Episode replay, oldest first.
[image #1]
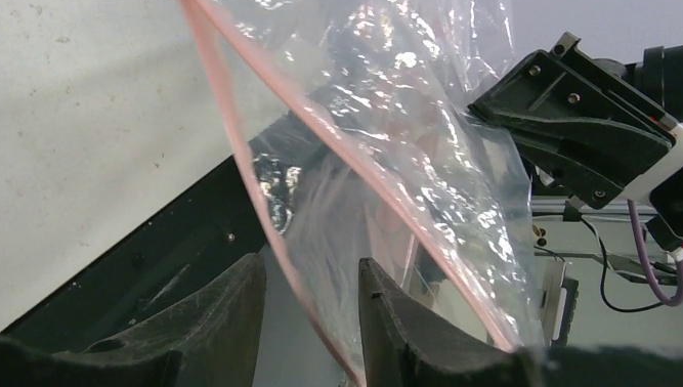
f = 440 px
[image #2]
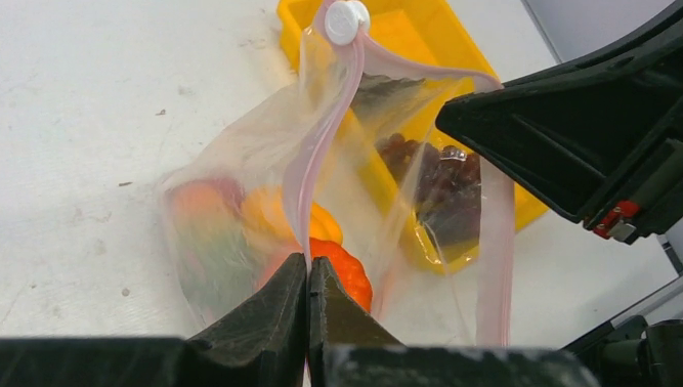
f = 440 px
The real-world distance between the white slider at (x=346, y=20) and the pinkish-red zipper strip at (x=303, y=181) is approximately 6.3 cm.
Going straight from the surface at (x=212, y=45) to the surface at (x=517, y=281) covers 48.4 cm.
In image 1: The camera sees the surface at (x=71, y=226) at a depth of 32.1 cm.
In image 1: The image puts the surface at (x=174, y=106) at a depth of 42.6 cm.
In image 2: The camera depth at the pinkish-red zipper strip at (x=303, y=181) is 14.6 cm.
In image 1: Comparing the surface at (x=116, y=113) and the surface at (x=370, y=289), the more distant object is the surface at (x=116, y=113).
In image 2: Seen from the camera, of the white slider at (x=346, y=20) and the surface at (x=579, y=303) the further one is the surface at (x=579, y=303).
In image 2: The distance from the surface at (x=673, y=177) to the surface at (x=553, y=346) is 45.9 cm.
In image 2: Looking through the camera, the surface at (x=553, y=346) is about 55.7 cm away.
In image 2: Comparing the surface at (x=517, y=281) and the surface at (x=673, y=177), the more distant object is the surface at (x=517, y=281).
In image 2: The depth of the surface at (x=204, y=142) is 48.9 cm.
